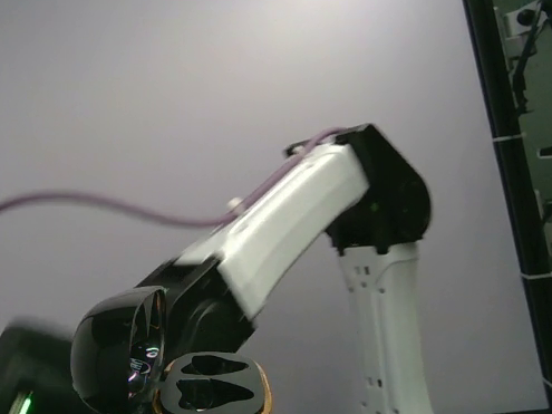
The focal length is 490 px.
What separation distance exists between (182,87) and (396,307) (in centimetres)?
52.0

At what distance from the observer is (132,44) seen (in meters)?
0.799

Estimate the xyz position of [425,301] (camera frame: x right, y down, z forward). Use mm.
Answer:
(225, 145, 787)

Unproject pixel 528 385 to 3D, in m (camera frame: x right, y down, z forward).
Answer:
(0.371, 0.266, 0.785)

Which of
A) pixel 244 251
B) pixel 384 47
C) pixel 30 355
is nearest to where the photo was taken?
pixel 30 355

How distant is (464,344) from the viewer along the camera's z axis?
0.788 metres

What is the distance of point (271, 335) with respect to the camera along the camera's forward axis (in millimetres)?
805

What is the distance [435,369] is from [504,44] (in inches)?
19.44

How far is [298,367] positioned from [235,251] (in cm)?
53.5

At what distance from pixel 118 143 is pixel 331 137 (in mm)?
496

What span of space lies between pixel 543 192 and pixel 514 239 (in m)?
0.078

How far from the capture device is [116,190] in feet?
2.664

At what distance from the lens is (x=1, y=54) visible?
81.6 centimetres

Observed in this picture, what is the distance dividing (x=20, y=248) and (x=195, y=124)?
15.47 inches

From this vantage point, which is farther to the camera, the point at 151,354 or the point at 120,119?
the point at 120,119

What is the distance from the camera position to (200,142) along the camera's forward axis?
799 millimetres

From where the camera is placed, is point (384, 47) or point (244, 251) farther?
point (384, 47)

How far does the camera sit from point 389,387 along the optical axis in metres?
0.455

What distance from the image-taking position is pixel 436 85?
0.770m

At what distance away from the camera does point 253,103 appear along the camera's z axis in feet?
2.594

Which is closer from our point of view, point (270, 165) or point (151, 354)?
point (151, 354)

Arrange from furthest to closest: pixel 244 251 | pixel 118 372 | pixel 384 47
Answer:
pixel 384 47 → pixel 244 251 → pixel 118 372

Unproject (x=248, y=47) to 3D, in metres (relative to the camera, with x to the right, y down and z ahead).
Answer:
(-0.047, -0.261, 0.787)
